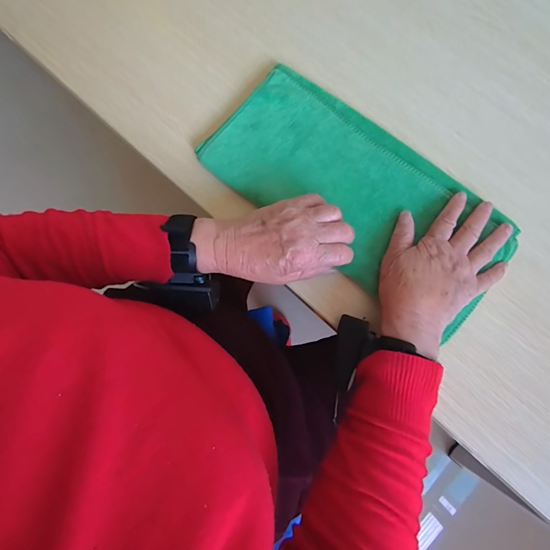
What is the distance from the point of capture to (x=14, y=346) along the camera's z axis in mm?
172

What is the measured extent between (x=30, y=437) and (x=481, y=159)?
485 mm

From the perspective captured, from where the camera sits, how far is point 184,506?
0.160 meters

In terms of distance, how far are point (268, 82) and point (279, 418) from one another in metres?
0.398

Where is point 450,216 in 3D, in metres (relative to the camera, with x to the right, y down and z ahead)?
(0.180, -0.060, 0.350)

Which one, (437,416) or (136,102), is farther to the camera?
(136,102)

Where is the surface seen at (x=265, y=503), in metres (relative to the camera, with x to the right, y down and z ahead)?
(-0.005, 0.133, 0.199)

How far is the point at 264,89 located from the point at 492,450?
455 millimetres

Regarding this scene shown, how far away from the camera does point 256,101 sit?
1.287 ft

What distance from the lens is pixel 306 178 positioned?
0.375m

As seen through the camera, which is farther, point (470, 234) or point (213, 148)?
point (213, 148)

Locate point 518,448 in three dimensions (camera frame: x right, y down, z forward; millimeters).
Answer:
(242, 173, 339)

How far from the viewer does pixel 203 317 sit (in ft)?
1.199

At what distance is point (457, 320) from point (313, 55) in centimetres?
35.0

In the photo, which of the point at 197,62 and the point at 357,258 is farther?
the point at 197,62

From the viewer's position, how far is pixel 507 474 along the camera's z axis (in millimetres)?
334

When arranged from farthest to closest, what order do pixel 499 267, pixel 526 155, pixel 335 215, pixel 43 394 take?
pixel 526 155, pixel 499 267, pixel 335 215, pixel 43 394

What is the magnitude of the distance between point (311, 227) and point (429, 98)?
0.803 ft

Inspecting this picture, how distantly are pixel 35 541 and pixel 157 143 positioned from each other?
0.379 m

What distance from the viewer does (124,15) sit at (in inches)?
17.32

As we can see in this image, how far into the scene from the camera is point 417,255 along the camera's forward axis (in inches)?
12.94

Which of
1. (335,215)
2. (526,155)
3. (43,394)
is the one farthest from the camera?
(526,155)

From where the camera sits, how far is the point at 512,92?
413 mm
